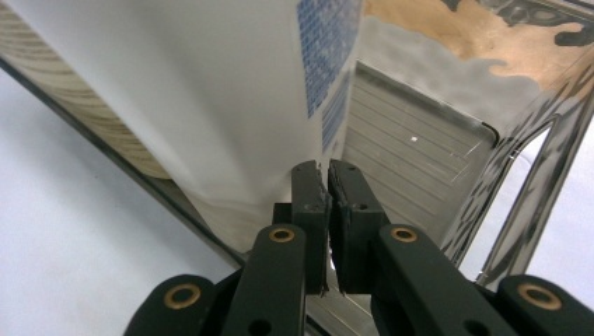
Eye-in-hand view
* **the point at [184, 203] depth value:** 0.17 m.
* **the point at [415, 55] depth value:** 0.18 m.
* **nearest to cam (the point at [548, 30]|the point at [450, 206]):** The point at [548, 30].
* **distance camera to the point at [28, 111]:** 0.21 m.
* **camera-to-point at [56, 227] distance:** 0.17 m.
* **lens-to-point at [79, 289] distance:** 0.15 m.
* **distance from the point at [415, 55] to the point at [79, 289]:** 0.22 m.
